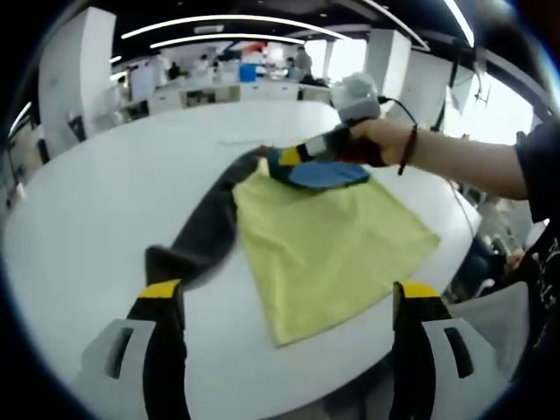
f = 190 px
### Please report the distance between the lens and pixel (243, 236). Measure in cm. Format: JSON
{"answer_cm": 26.3}

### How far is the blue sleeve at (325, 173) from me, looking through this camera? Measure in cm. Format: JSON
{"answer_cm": 41.1}

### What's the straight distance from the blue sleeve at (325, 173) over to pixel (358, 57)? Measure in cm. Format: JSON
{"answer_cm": 545.1}

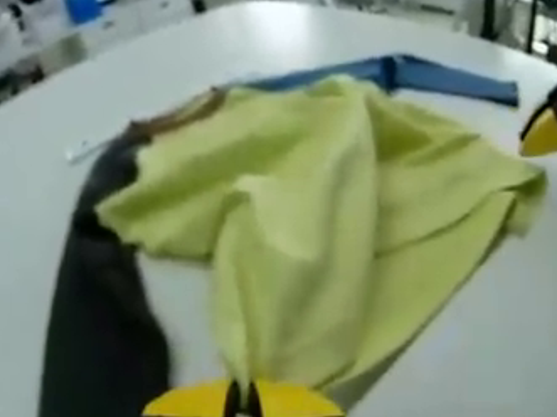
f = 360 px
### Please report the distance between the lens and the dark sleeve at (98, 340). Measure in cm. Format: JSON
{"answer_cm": 17.9}

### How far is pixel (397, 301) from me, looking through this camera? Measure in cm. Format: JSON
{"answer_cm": 19.2}

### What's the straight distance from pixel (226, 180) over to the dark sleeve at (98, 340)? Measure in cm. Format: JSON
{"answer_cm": 14.8}

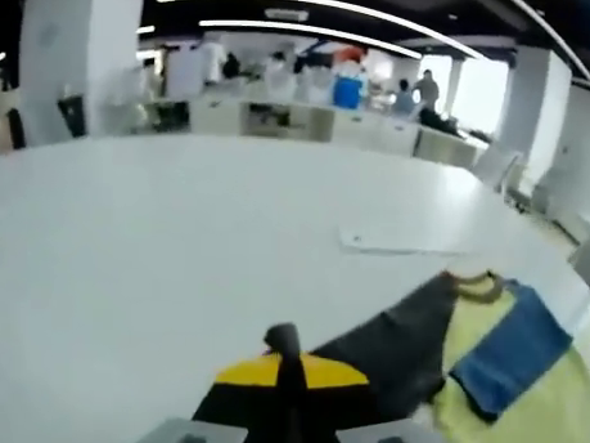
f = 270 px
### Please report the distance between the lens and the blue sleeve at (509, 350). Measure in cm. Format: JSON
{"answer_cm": 24.5}

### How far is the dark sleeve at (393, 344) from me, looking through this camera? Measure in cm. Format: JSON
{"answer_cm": 25.6}

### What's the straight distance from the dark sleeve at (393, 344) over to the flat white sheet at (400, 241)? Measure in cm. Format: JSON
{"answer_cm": 22.2}

